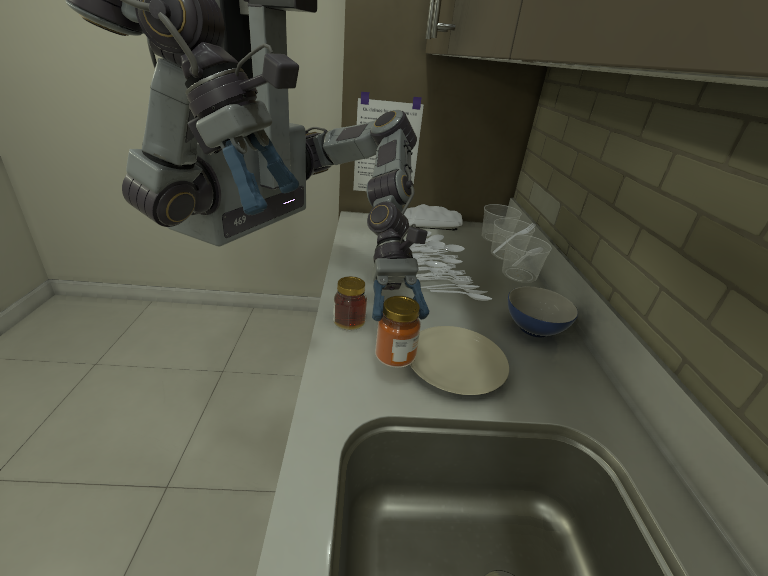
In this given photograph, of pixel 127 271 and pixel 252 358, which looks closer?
pixel 252 358

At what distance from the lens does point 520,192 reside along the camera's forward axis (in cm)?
137.8

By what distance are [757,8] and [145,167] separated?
2.360 ft

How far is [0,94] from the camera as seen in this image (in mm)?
1840

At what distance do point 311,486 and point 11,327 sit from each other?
7.933ft

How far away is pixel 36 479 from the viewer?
4.666 feet

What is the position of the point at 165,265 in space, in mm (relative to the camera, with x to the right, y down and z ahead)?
(-1259, -130, 2301)

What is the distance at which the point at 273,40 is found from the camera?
714 millimetres

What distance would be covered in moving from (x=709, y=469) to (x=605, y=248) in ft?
1.498

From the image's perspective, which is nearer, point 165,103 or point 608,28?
point 608,28

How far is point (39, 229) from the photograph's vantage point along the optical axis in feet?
7.151

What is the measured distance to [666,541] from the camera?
52.4cm

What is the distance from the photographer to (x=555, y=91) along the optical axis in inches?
45.72

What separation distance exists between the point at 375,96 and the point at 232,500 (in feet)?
4.801

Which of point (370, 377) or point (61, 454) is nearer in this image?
point (370, 377)

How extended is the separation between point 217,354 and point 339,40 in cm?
160.3

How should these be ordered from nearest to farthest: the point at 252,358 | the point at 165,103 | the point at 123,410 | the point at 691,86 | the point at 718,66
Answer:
the point at 718,66 → the point at 165,103 → the point at 691,86 → the point at 123,410 → the point at 252,358

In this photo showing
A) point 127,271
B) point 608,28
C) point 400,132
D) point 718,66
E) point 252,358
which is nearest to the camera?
point 718,66

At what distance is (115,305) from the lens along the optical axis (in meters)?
2.339

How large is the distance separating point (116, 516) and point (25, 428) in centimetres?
62.5

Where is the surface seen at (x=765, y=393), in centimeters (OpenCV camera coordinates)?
(48.6, 13.4, 50.8)

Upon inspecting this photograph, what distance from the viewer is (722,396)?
0.569 meters

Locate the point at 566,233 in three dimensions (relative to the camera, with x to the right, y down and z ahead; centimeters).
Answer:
(47.5, -14.2, 104.0)
